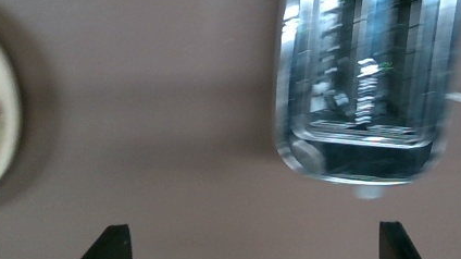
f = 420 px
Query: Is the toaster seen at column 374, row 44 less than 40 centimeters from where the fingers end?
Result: yes
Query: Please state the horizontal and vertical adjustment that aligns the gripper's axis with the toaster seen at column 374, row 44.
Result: right by 9.3 centimeters, up by 6.4 centimeters
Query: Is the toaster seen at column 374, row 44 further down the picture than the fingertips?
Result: no
